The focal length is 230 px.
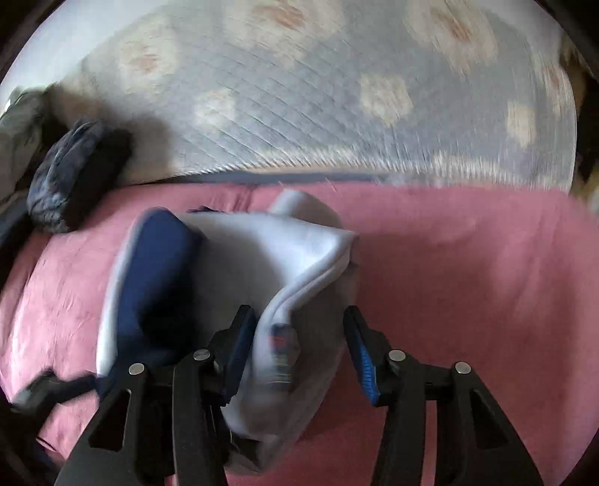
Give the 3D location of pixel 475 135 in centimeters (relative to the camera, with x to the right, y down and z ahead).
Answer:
(30.2, -20.2, 27.1)

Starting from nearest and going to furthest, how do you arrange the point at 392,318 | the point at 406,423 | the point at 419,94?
the point at 406,423
the point at 392,318
the point at 419,94

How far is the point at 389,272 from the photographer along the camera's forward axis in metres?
0.232

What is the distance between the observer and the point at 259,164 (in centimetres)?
34.3

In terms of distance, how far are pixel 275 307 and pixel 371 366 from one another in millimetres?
47

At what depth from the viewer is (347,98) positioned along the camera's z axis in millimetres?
293

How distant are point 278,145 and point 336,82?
142 mm

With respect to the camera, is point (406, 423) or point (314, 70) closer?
point (406, 423)

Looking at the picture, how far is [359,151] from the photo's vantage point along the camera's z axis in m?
0.323

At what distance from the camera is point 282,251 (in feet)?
0.390

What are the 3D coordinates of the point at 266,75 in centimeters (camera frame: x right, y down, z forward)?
(-5.4, -28.5, 28.5)

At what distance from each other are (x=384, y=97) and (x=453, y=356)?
360mm

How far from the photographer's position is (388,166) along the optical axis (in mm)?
322

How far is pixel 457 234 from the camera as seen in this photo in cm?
24.8

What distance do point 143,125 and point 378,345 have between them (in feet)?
1.801

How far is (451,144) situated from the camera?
11.52 inches

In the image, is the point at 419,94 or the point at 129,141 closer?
the point at 419,94

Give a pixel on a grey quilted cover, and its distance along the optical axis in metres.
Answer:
(299, 93), 0.298 metres
